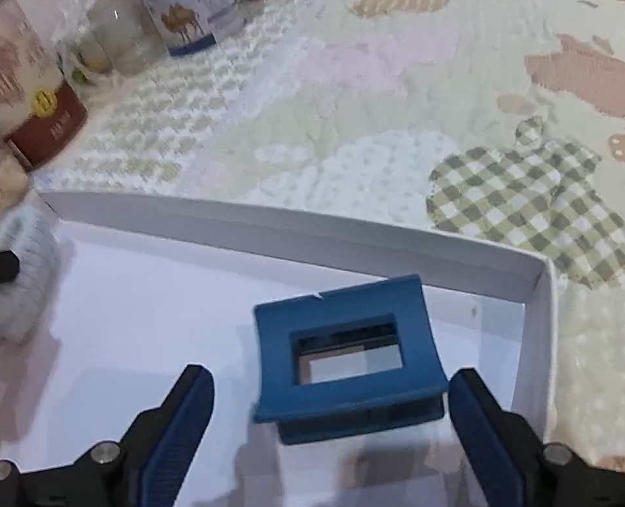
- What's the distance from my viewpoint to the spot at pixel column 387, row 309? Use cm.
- About 13.7 centimeters
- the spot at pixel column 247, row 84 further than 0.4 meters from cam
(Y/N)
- N
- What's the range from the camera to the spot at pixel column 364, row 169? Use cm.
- About 21.9 centimeters
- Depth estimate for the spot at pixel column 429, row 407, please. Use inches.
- About 5.2 inches
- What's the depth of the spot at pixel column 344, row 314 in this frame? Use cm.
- About 14.0 centimeters
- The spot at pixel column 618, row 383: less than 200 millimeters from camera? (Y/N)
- Y
